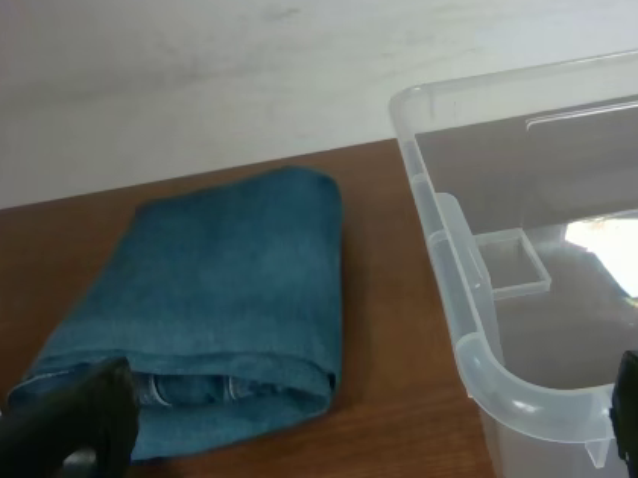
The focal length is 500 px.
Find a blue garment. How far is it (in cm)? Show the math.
Pixel: (211, 304)
Opposite edges: (34, 363), (340, 284)
Span in the image = √((340 − 34)² + (363 − 284)²) = 316 px
Physical span ≈ 19.3 cm
Distance = focal length × physical span / span in the image = 500 × 19.3 / 316 = 30.5 cm
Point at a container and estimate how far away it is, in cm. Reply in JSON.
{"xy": [637, 179], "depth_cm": 39.2}
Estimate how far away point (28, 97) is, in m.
0.57
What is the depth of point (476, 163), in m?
0.38
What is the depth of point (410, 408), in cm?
28.5
